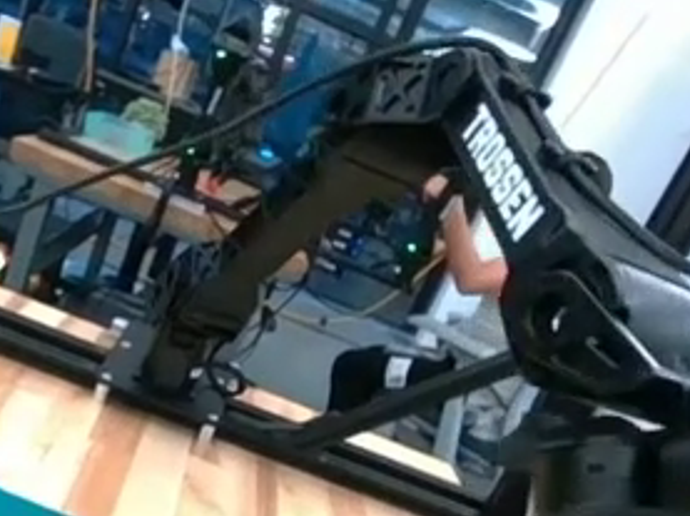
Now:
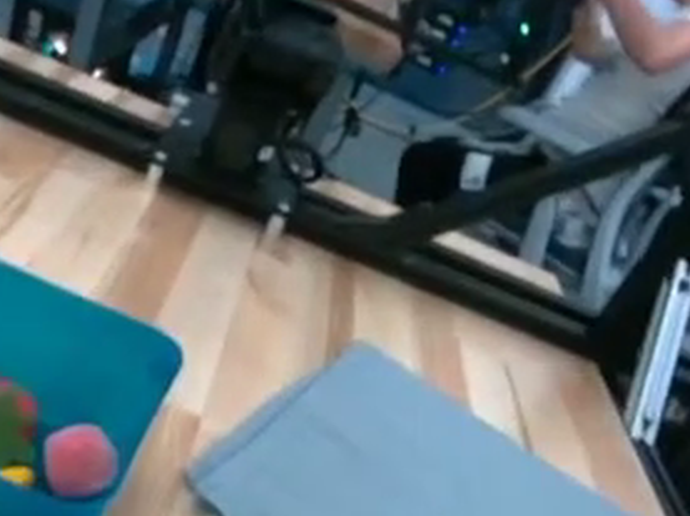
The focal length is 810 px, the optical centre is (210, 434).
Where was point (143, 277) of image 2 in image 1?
[95, 484]
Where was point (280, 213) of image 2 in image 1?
[210, 422]
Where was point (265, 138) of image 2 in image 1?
[195, 361]
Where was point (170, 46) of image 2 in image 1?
[99, 251]
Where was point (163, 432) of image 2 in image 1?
out of view
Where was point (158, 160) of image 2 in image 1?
[104, 380]
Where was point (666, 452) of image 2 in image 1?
out of view
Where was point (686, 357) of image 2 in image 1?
out of view
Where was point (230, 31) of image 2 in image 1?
[164, 277]
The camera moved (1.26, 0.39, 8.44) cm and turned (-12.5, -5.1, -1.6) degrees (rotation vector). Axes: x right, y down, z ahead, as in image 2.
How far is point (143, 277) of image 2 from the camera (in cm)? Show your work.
Same point in image 1: (95, 484)
Lens distortion: small
Corrected for the turn = (95, 484) rotated by (12.5, 5.1, 1.6) degrees = (168, 304)
Parallax in y = 304 - 277 = 27 px
Pixels from centre = 304 - 434 = -130 px
Depth = (focal length · move down - pixels from centre · move ahead) / parallax = (810 · 0.39 - (-130) · 8.44) / 27 = (315.9 - (-1097.2)) / 27 = 1413.1 / 27 = 52.3 cm
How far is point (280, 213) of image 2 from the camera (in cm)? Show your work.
Same point in image 1: (210, 422)
Lens distortion: small
Corrected for the turn = (210, 422) rotated by (12.5, 5.1, 1.6) degrees = (286, 242)
Parallax in y = 242 - 213 = 29 px
Pixels from centre = 242 - 434 = -192 px
Depth = (focal length · move down - pixels from centre · move ahead) / parallax = (810 · 0.39 - (-192) · 8.44) / 29 = (315.9 - (-1620.48)) / 29 = 1936.38 / 29 = 66.8 cm
